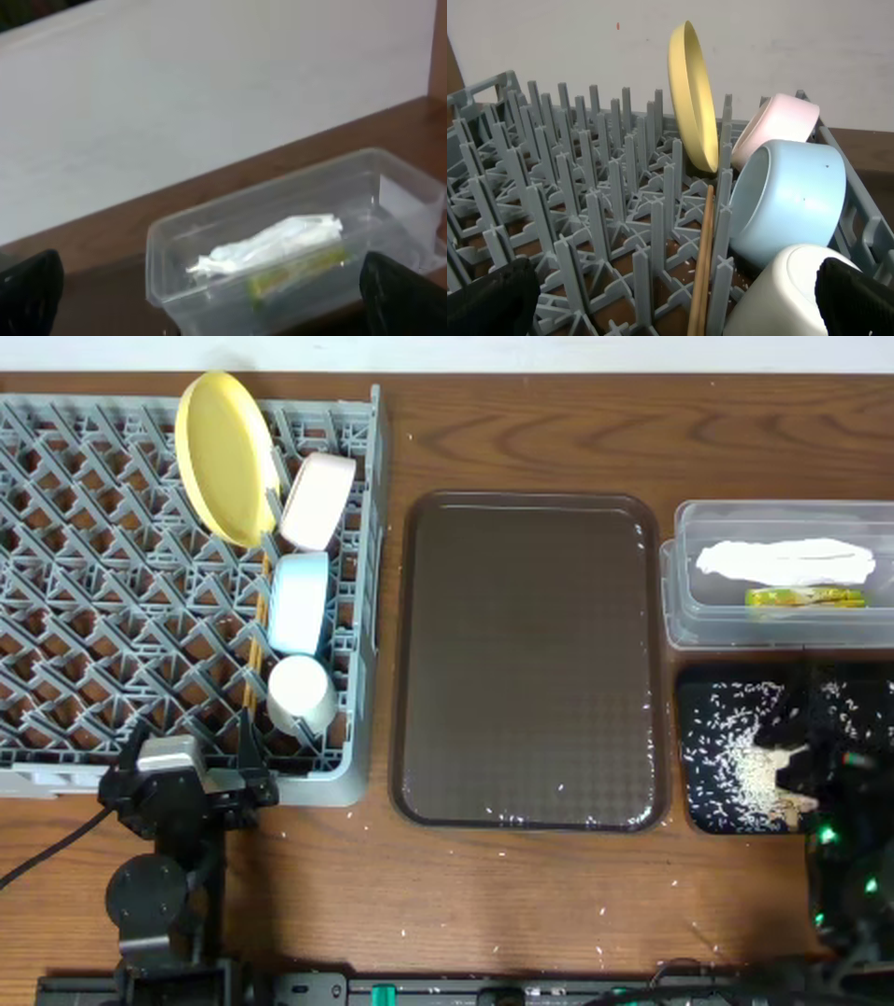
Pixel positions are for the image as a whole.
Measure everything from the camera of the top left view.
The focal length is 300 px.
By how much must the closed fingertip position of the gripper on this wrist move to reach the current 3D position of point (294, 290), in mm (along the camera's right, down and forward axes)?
(87, 107, 262)

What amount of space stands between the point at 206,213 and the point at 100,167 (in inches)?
12.29

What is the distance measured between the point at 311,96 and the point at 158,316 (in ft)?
1.637

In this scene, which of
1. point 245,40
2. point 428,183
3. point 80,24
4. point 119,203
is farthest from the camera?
point 119,203

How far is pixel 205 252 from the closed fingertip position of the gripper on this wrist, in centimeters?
33.9

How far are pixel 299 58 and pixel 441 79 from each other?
0.318 metres

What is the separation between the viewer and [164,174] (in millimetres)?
642

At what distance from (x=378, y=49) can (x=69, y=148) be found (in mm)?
648

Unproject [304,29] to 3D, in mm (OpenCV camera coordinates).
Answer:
(152, -260, 572)

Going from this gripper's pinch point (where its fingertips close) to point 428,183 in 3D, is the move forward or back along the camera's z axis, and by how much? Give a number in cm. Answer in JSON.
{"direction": "forward", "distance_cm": 22.8}

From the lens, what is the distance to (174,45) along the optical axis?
532 mm

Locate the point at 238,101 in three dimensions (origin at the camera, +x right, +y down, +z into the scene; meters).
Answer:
(0.030, -0.131, 0.606)

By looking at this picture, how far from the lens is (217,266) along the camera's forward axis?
0.398m

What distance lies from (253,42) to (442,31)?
0.387m

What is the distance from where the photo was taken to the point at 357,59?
623 mm

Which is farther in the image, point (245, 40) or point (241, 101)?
point (241, 101)

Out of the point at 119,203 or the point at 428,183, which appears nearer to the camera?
the point at 428,183

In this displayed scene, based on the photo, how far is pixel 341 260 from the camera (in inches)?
14.11

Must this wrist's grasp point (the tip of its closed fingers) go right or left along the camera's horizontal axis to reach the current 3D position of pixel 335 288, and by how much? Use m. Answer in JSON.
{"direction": "right", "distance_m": 0.133}

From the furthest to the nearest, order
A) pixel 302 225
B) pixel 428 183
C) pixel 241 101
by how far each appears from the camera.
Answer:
pixel 241 101, pixel 302 225, pixel 428 183

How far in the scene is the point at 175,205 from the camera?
0.590 meters

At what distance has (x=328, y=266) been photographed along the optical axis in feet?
1.186

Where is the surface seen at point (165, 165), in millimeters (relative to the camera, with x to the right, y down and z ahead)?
(-123, -5, 632)

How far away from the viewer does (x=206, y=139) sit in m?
0.626

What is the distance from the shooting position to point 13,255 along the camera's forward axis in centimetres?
59.2

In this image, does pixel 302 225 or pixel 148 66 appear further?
pixel 148 66

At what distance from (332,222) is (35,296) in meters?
0.387
